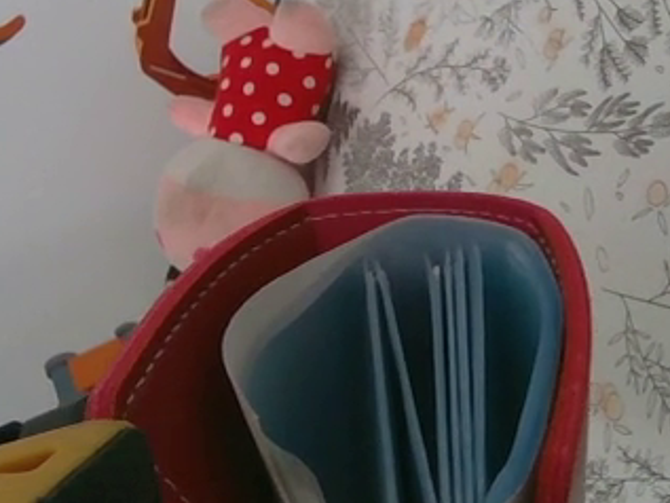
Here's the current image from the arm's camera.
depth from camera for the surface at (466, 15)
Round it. roughly 43 centimeters
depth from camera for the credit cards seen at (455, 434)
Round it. roughly 11 centimeters
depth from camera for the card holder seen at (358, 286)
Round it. roughly 12 centimeters
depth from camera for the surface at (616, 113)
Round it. roughly 31 centimeters
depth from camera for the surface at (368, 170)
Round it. roughly 49 centimeters
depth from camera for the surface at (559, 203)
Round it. roughly 34 centimeters
